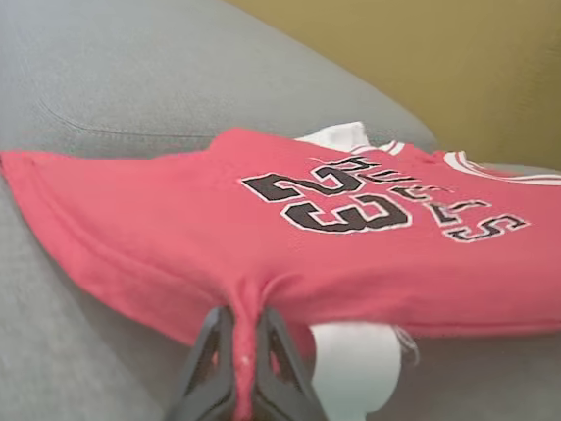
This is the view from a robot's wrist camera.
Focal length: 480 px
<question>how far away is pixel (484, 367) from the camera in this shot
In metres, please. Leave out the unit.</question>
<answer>0.209</answer>
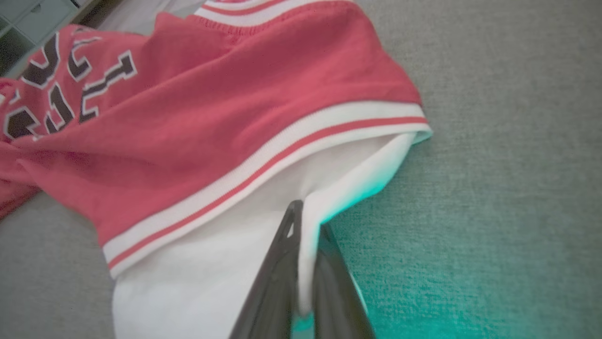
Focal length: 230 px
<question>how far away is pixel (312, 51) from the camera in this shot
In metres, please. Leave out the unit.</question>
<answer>0.113</answer>
